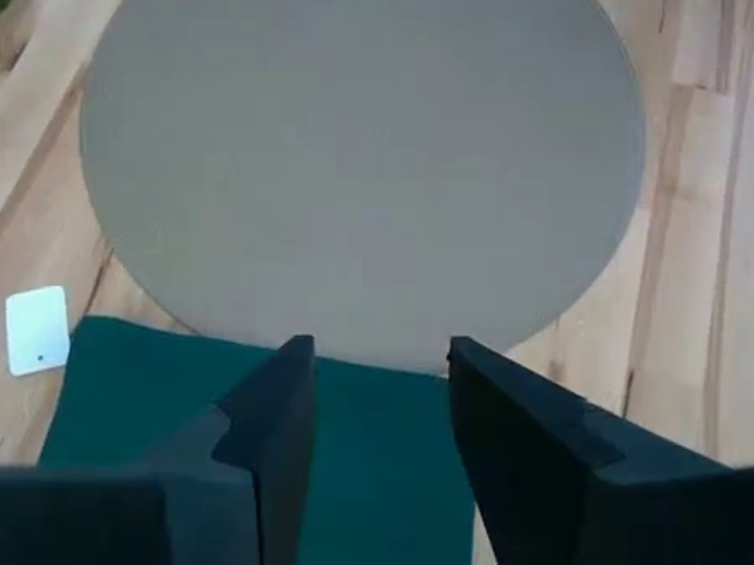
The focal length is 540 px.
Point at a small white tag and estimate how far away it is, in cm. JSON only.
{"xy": [39, 331], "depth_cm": 31.9}
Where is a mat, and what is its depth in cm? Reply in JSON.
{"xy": [361, 133], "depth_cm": 35.7}
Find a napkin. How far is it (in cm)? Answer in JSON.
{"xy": [369, 451], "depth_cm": 29.1}
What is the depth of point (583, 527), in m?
0.06
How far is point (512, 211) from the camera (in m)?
0.34
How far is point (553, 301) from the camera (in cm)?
32.5
